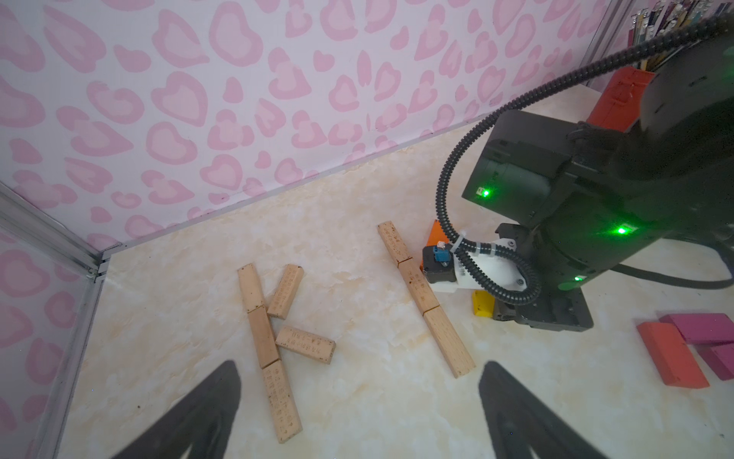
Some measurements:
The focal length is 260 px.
Give me the depth of the spot at x=198, y=16. (Unit: centimeters) A rough figure will do. Return JSON.

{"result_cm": 35}

Which sits further from the lens, the spot at x=555, y=251 or the spot at x=279, y=222? Return JSON.

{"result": "spot at x=279, y=222"}

At what distance from the camera does the spot at x=301, y=248 appear? (Unit: centimeters) A rough figure will do. Return JSON.

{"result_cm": 44}

If I drew a straight line from the spot at x=244, y=289 to the spot at x=198, y=16, how long would it be? (Unit: centimeters) A rough figure will do. Return JSON.

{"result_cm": 36}

How far away does the spot at x=202, y=400 sit from the point where this was shot? (Unit: centimeters) A rough figure will do. Return JSON.

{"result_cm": 8}

How much distance separates the camera from the spot at x=244, y=289? (Unit: centimeters) A rough figure will do. Return JSON.

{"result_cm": 39}

